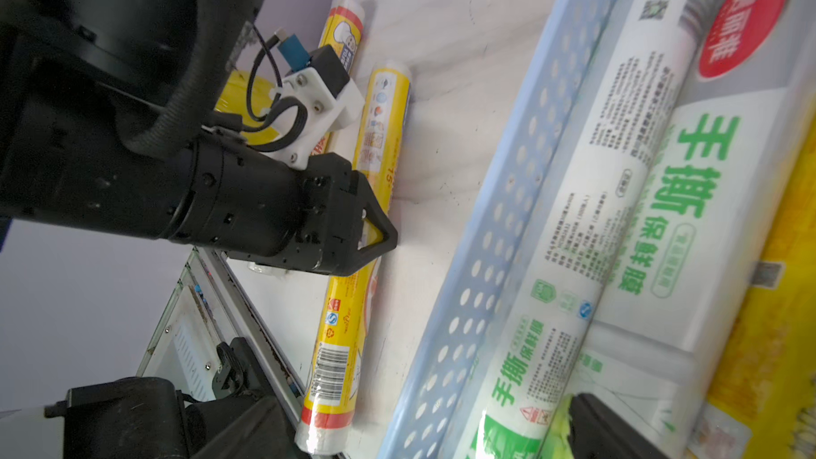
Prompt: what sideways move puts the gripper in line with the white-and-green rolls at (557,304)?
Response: right: 2.6in

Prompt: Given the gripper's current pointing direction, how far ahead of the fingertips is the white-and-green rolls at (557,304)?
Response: about 2.3in

